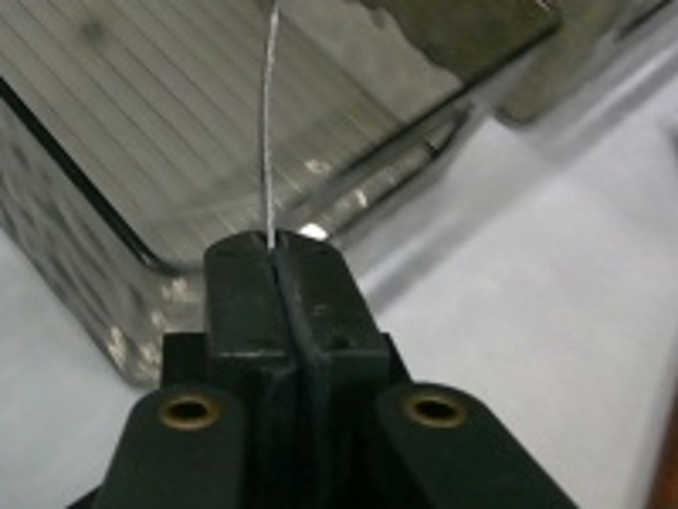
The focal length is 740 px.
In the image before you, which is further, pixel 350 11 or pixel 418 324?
pixel 350 11

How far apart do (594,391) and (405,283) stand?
0.230 feet

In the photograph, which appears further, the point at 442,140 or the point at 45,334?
the point at 442,140

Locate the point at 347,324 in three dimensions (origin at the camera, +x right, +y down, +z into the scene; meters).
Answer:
(0.001, 0.008, 0.087)

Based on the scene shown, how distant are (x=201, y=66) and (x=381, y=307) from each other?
116mm

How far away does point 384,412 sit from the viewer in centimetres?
7.4

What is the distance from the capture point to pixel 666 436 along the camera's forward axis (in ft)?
0.851

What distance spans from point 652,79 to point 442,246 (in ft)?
0.494

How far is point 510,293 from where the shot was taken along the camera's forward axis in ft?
0.889

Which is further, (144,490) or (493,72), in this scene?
(493,72)

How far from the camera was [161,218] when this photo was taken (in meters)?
0.240

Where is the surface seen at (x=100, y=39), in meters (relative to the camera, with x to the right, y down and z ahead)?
(-0.092, -0.083, 0.271)

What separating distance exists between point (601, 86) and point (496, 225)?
10.2 cm

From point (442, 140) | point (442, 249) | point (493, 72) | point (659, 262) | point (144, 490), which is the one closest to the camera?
point (144, 490)

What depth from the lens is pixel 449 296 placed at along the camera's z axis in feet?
0.859

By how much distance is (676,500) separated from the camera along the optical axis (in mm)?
237

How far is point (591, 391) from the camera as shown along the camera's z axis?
0.260 metres

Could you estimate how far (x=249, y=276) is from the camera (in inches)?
3.89

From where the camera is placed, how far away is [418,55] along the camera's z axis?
272mm

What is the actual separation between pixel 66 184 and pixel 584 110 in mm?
242

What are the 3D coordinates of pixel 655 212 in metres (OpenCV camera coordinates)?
(0.121, -0.017, 0.312)

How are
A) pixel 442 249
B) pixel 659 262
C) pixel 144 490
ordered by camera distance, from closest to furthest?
pixel 144 490
pixel 442 249
pixel 659 262

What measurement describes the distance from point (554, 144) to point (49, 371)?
0.217 m
